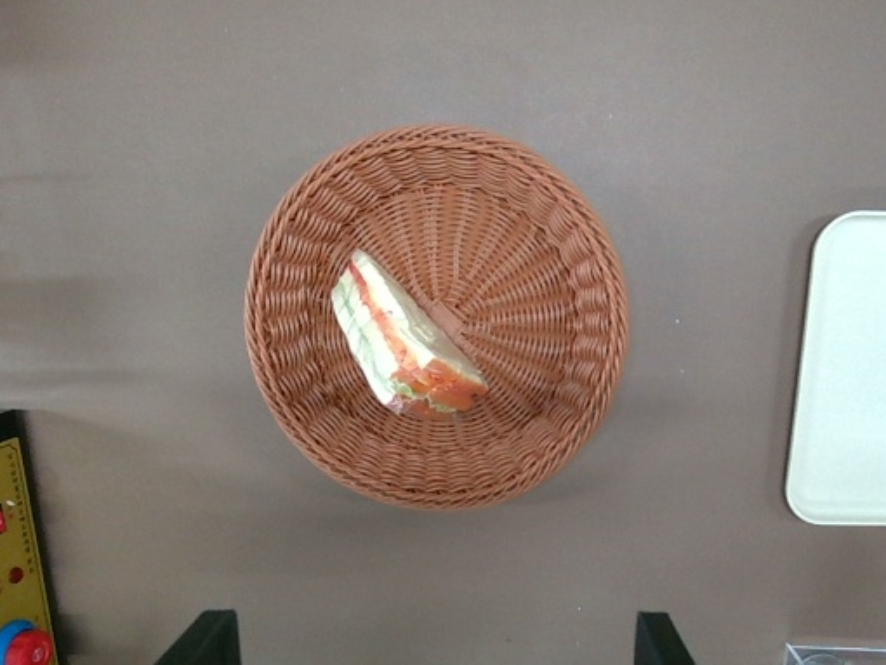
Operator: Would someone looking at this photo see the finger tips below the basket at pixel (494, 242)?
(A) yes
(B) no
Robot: (A) yes
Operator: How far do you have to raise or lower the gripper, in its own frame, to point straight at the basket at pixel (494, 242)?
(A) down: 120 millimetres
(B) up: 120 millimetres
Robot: (B) up: 120 millimetres
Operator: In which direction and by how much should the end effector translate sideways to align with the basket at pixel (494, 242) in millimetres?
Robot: right: 16 millimetres
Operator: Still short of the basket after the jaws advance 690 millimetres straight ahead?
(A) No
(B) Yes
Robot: (A) No
